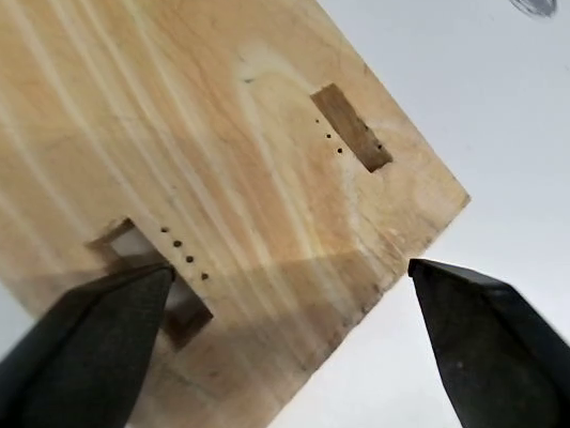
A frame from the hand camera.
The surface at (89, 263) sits 9.2cm from the camera.
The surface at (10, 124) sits 9.9cm from the camera.
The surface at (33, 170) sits 9.8cm from the camera.
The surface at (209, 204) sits 10.8cm from the camera.
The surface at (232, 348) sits 9.8cm from the camera.
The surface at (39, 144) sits 9.9cm from the camera.
